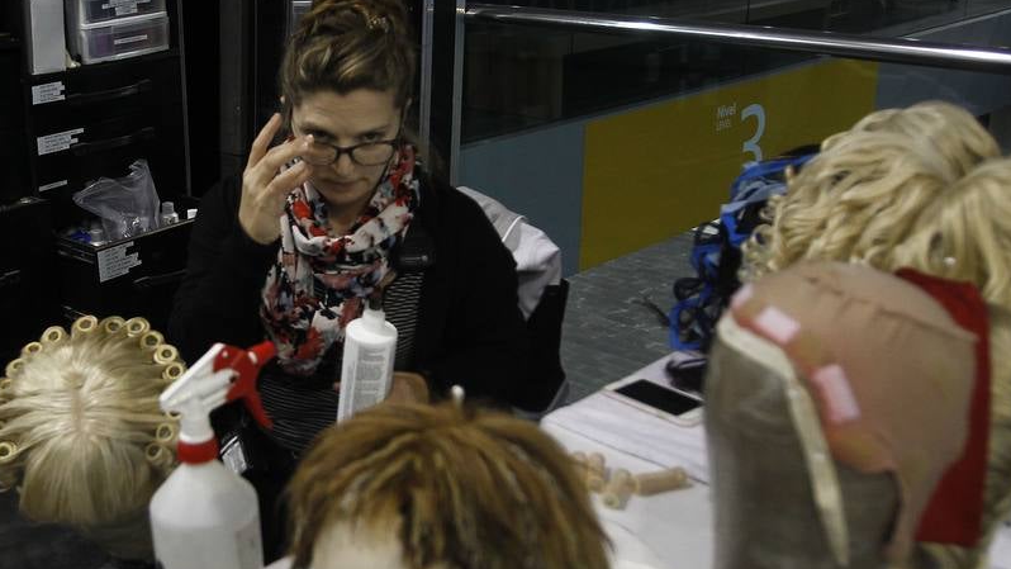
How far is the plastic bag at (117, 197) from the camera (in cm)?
338.3
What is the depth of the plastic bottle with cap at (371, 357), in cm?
110.4
